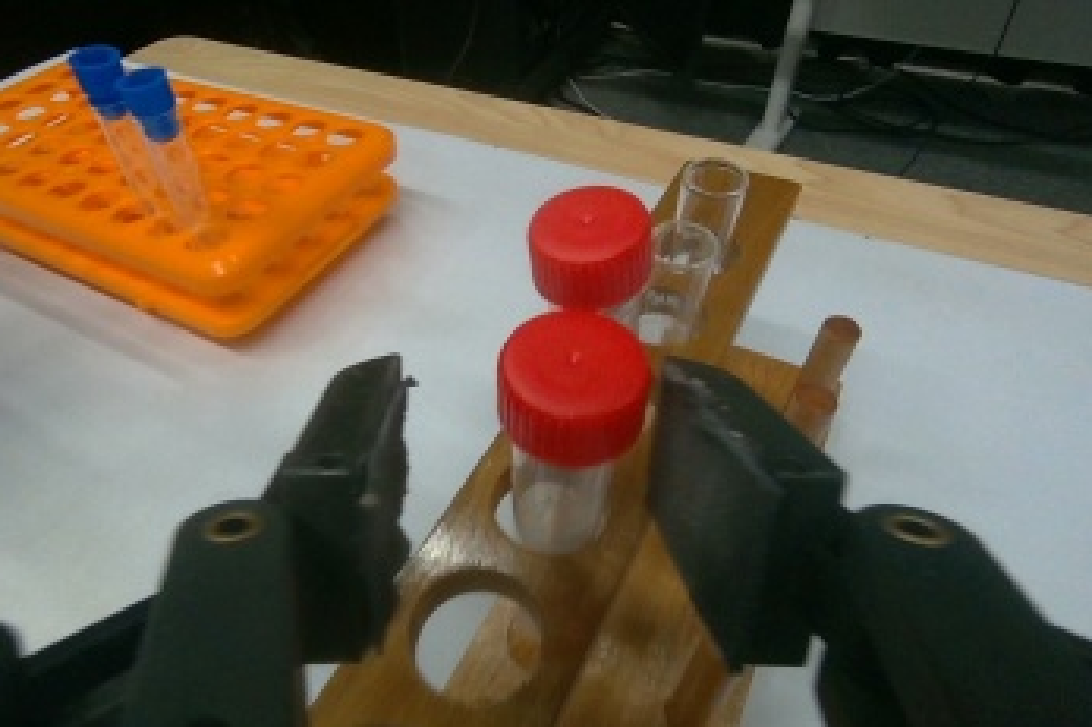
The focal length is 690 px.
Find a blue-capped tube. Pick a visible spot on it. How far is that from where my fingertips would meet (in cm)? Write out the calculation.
Where the fingertips would meet: pixel (515, 429), depth ≈ 11.2 cm
Blue-capped tube: pixel (146, 86), depth ≈ 21.7 cm
Forward = object depth − fingertip depth = 21.7 − 11.2 = 10.5 cm
Right of the fingertips ≈ -10.9 cm
Down from the fingertips ≈ -10.2 cm
Total distance = √(forward² + right² + down²) = √(10.5² + (-10.9)² + (-10.2)²) = 18.3 cm
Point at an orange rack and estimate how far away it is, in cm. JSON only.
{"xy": [11, 158], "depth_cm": 32.8}
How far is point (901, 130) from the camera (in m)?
1.55
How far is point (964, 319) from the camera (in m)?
0.28
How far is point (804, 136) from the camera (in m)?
1.56
